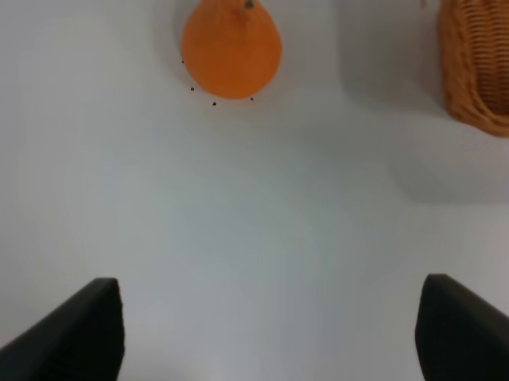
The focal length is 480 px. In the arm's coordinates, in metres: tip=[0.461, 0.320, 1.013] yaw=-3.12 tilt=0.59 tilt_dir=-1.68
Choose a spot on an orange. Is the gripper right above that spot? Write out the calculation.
Orange: pixel (231, 49)
Going straight down, the gripper lands at: (231, 289)
Gap right in the image ~ -0.002 m
Gap up in the image ~ 0.197 m
Image right, in the arm's axes = (cos(yaw), sin(yaw)) = (cos(-3.12), sin(-3.12)) = (-1.000, -0.022)
Image up, in the arm's axes = (-sin(yaw), cos(yaw)) = (0.022, -1.000)
Move = gap right * image right + gap up * image up = -0.002 * (-1.000, -0.022) + 0.197 * (0.022, -1.000) = (0.006, -0.197) m
Target = tip + move = (0.461, 0.320) + (0.006, -0.197) = (0.467, 0.123) m
Distance to move = sqrt(0.006**2 + (-0.197)**2) = 0.197 m
Lined up (within 0.02 m)? 0.197 >= 0.02, so no
